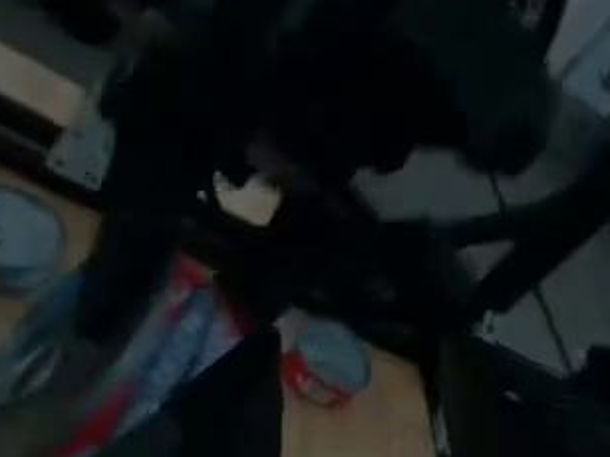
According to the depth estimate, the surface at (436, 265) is 228 mm from the camera.
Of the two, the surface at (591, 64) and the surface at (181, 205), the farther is the surface at (591, 64).
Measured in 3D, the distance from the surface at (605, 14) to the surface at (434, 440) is 5107 mm.
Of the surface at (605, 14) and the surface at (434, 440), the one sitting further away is the surface at (605, 14).
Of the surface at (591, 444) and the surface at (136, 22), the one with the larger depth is the surface at (136, 22).
